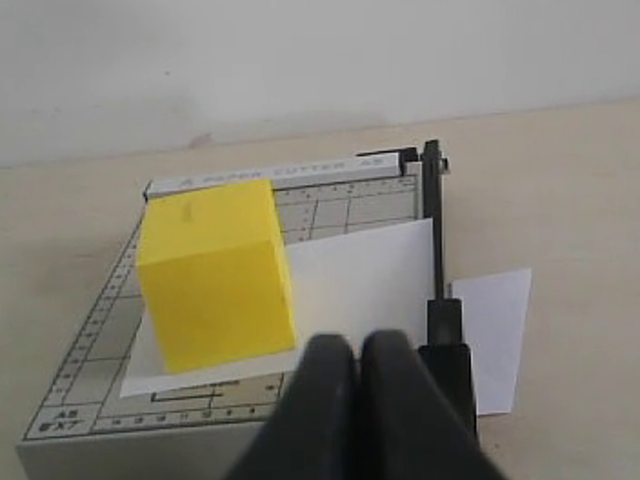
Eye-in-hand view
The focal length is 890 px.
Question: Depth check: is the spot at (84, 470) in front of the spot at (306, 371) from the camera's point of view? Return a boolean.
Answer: false

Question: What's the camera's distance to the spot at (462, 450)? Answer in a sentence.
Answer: In camera coordinates, the spot at (462, 450) has a depth of 9 cm.

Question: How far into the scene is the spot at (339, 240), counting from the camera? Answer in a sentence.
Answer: From the lens, the spot at (339, 240) is about 49 cm away.

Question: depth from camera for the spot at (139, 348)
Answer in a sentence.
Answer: The spot at (139, 348) appears at a camera distance of 44 cm.

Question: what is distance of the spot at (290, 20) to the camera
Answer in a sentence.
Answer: The estimated depth of the spot at (290, 20) from the camera is 65 cm.

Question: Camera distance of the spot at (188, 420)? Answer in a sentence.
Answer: Along the camera's viewing axis, the spot at (188, 420) is 39 cm out.

